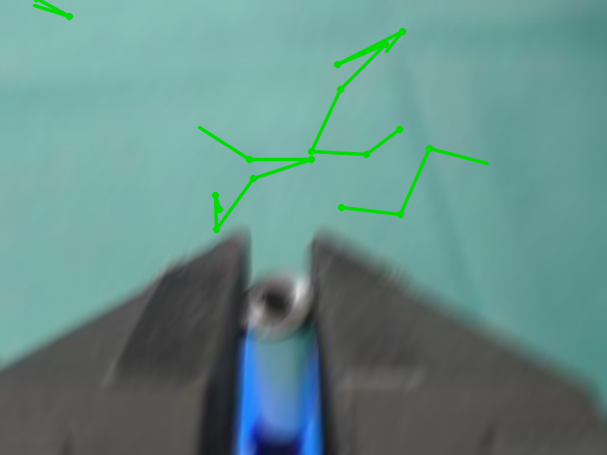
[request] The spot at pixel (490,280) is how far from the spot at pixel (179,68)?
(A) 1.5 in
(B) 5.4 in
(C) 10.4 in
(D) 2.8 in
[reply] (B)
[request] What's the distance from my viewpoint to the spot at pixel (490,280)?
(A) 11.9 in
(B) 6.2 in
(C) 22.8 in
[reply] (A)
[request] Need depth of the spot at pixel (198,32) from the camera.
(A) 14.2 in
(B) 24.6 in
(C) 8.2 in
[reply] (A)
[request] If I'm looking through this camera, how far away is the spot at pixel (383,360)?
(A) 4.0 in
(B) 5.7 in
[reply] (A)
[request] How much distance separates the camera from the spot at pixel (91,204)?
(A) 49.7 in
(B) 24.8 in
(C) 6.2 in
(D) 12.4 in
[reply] (D)
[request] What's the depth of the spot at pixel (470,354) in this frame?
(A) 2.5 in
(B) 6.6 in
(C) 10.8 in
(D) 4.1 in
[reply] (D)
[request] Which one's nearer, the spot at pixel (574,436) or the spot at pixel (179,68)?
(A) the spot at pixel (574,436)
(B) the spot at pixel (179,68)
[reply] (A)
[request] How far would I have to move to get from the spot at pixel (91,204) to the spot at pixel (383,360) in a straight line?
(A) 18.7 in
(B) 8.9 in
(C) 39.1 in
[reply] (B)
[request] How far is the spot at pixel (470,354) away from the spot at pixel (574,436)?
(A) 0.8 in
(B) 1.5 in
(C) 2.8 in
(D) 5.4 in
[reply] (A)
